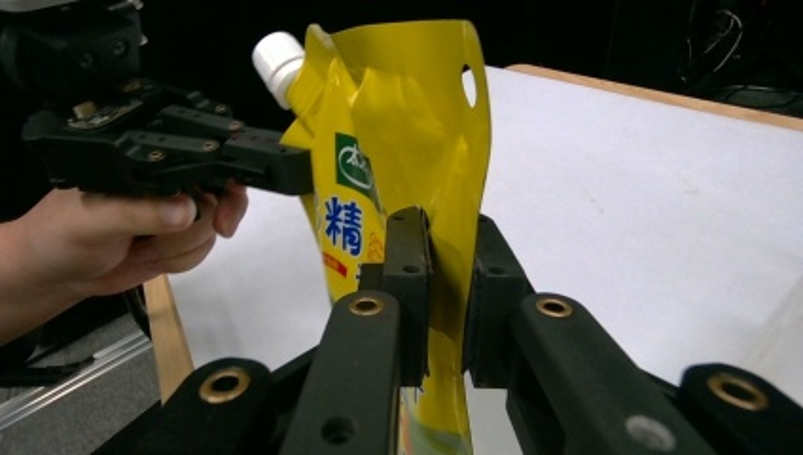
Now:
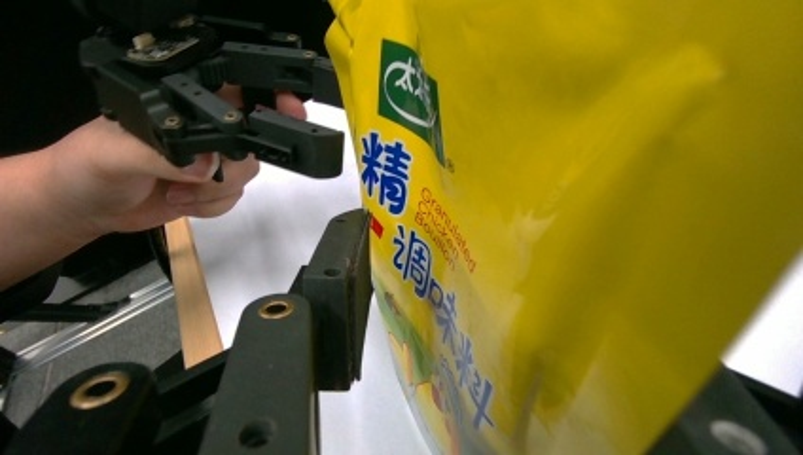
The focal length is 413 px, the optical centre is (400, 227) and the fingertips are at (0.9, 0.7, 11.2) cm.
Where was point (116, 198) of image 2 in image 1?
[92, 262]
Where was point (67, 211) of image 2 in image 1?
[42, 280]
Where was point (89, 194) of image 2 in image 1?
[64, 261]
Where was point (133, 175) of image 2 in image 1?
[109, 236]
